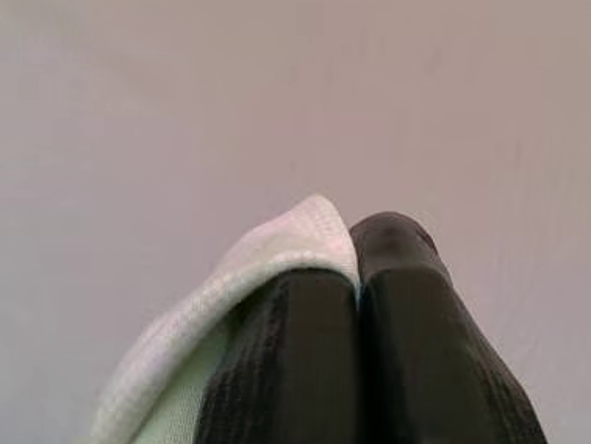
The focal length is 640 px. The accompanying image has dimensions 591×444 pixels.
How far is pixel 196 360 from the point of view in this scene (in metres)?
0.078

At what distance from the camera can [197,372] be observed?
78 millimetres

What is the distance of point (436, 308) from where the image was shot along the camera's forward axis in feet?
0.227

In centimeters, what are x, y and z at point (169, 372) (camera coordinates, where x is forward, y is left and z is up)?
(7.8, 1.6, -1.8)

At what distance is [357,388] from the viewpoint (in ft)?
0.202

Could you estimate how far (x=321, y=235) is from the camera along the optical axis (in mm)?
82

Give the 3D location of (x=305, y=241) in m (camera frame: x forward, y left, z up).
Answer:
(0.080, -0.001, -0.002)

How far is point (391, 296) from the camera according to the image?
71 millimetres

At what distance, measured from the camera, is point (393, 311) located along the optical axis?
0.228ft

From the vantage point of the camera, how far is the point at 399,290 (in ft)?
0.236

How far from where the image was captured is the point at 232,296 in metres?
0.076
